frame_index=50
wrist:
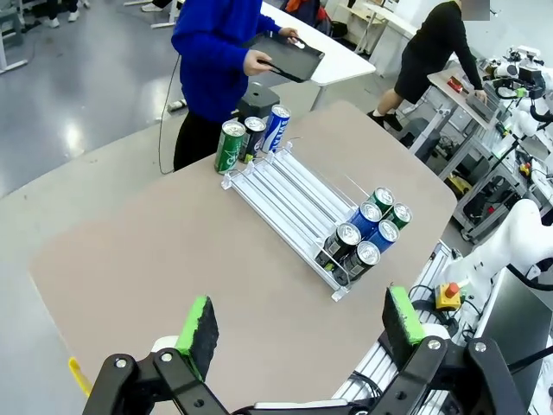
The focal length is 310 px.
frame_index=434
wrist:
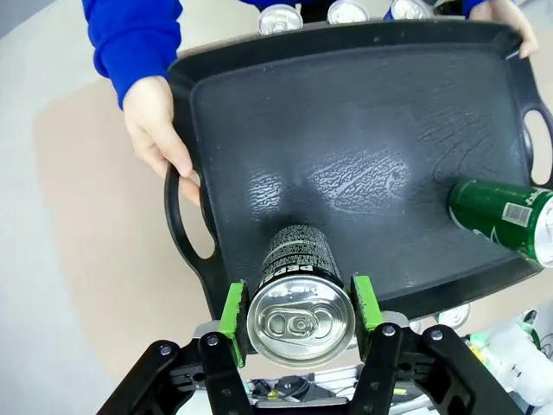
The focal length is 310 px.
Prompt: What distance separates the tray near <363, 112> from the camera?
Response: 0.28 meters.

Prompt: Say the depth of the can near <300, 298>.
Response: 0.13 meters.

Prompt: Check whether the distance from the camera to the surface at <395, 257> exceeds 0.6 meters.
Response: Nope.

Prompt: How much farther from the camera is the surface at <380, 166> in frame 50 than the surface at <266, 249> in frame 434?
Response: 0.68 meters.

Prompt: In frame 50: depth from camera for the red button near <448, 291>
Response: 0.84 meters.

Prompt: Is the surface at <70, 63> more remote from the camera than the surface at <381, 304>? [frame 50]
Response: Yep.

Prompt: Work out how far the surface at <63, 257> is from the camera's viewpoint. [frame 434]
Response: 0.52 meters.

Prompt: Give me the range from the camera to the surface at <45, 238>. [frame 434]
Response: 1.48 meters.

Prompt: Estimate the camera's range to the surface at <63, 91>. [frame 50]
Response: 1.98 meters.

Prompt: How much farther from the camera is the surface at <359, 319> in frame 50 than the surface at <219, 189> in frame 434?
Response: 0.34 meters.

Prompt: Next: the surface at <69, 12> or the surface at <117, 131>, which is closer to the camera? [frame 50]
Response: The surface at <117, 131>.

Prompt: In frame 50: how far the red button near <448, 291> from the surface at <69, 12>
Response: 4.63 meters.

